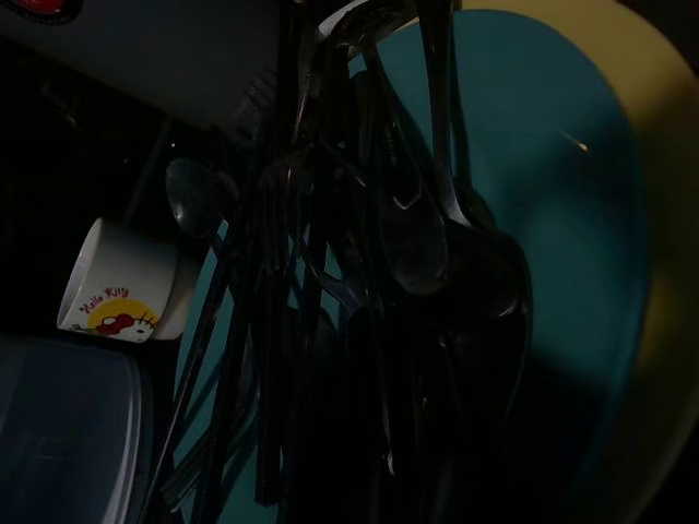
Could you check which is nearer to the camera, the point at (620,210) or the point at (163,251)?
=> point at (620,210)
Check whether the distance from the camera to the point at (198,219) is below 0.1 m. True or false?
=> False.
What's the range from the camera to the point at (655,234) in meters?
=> 0.079
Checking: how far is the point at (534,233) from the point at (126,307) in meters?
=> 0.300
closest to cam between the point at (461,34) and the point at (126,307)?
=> point at (461,34)
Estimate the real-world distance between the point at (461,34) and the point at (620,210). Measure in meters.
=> 0.062
